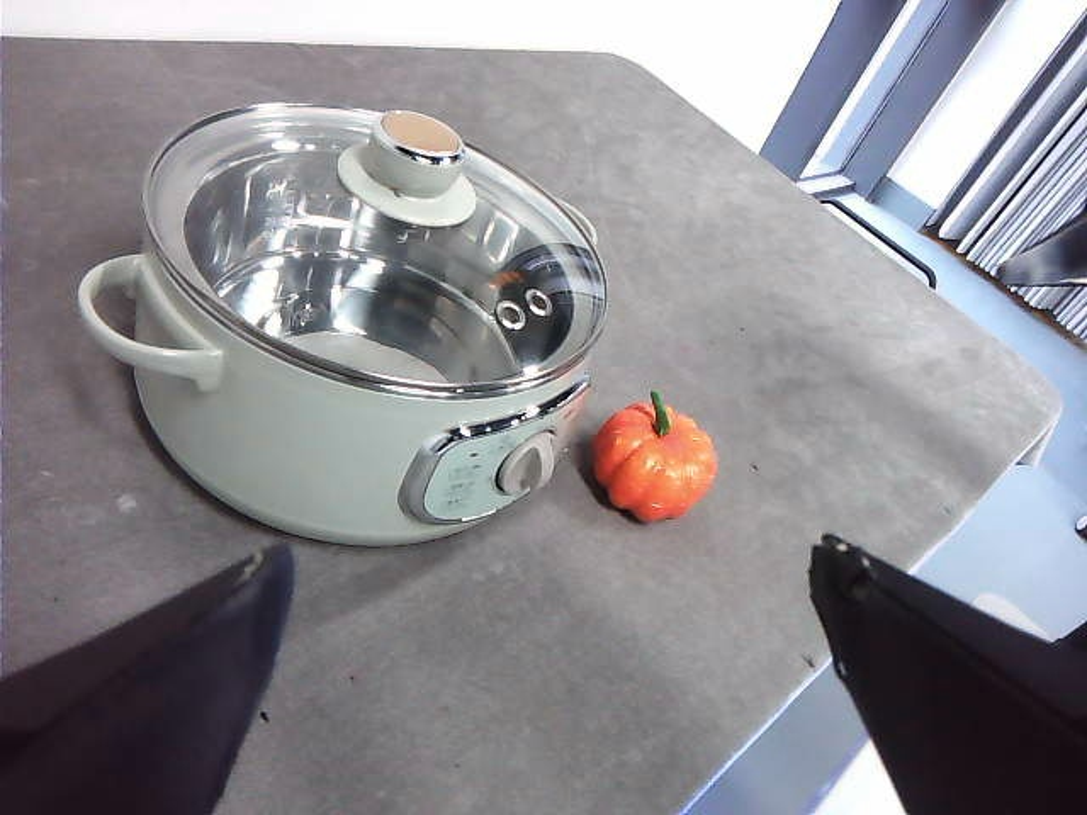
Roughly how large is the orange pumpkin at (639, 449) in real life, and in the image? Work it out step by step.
Actual size ≈ 7.8 cm
Edges: (609, 419), (693, 503)
Apparent size = sqrt((693 - 609)^2 + (503 - 419)^2) = 119 px
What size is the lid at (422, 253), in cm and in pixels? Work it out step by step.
Actual size ≈ 24.2 cm
Edges: (152, 238), (600, 263)
Apparent size = sqrt((600 - 152)^2 + (263 - 238)^2) = 449 px
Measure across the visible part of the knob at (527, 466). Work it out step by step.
Actual size ≈ 3.5 cm
Edges: (496, 482), (554, 453)
Apparent size = sqrt((554 - 496)^2 + (482 - 453)^2) = 65 px
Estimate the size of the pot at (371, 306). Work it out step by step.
Actual size ≈ 23.2 cm
Edges: (143, 198), (561, 449)
Apparent size = sqrt((561 - 143)^2 + (449 - 198)^2) = 488 px
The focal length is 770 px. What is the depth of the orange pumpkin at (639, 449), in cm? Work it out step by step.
Depth = focal length * actual size / apparent size = 770 * 7.8 / 119 = 50.5 cm
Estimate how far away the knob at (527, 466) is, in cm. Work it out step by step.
Depth = focal length * actual size / apparent size = 770 * 3.5 / 65 = 41.5 cm
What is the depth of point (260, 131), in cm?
43.5
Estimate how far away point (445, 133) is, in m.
0.383
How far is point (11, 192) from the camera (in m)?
0.531
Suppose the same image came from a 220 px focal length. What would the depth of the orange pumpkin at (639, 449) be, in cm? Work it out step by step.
Depth = focal length * actual size / apparent size = 220 * 7.8 / 119 = 14.4 cm
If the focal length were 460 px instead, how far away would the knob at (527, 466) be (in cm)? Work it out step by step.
Depth = focal length * actual size / apparent size = 460 * 3.5 / 65 = 24.8 cm
